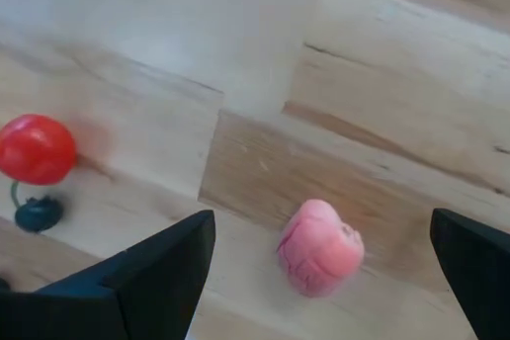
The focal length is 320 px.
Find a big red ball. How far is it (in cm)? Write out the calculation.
Pixel: (32, 152)
Opposite edges: (33, 115), (33, 184)
Apparent size = 184 - 115 = 69 px
Actual size: about 2.5 cm
Depth = focal length * actual size / apparent size = 320 * 2.5 / 69 = 11.6 cm
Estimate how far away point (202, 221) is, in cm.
9.4
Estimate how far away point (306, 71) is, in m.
0.11
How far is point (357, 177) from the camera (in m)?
0.11
